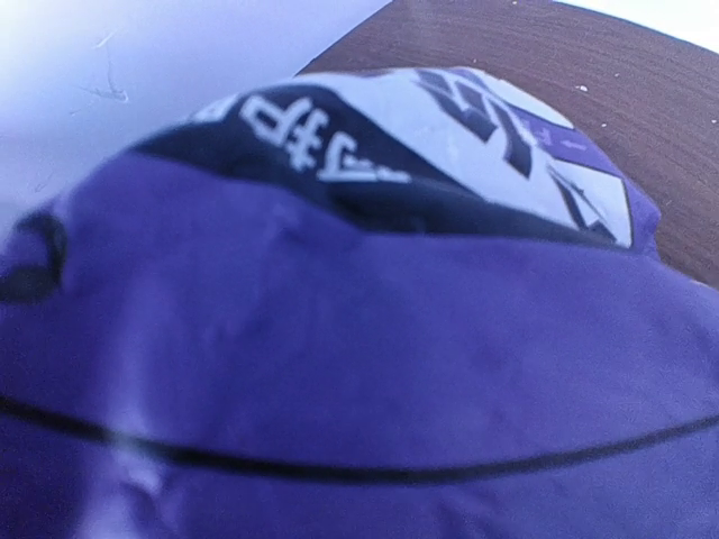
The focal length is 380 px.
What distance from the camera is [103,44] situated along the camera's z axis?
0.341 metres

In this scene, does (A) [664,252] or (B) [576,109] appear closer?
(A) [664,252]

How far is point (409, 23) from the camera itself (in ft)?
1.514

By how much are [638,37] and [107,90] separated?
0.661 meters

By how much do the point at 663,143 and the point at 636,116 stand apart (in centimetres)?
3.9

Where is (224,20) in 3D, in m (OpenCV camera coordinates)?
(-0.197, -0.343, 0.430)

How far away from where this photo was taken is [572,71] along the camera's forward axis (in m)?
0.320

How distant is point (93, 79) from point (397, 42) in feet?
1.312

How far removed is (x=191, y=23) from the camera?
1.318 ft

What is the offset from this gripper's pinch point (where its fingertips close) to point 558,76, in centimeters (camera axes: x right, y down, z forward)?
(19.6, -24.9, 23.0)

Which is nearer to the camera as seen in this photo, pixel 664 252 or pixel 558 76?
pixel 664 252

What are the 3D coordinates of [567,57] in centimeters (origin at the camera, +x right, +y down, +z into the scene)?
(22.0, -22.7, 33.1)

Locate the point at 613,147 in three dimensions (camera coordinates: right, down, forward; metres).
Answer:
(0.211, -0.101, 0.266)

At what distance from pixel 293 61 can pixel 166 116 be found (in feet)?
0.711

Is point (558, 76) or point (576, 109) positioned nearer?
point (576, 109)

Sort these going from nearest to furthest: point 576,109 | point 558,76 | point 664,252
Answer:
1. point 664,252
2. point 576,109
3. point 558,76

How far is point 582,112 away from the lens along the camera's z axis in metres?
0.292

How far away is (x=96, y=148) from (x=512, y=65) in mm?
528

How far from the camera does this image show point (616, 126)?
0.273 meters

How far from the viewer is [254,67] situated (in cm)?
50.4

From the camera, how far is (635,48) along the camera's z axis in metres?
0.306

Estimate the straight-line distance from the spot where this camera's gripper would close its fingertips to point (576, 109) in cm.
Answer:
34.7

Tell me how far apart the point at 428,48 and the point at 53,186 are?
0.524m

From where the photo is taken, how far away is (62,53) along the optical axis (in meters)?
0.308

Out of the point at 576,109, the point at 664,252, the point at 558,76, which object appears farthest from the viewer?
the point at 558,76
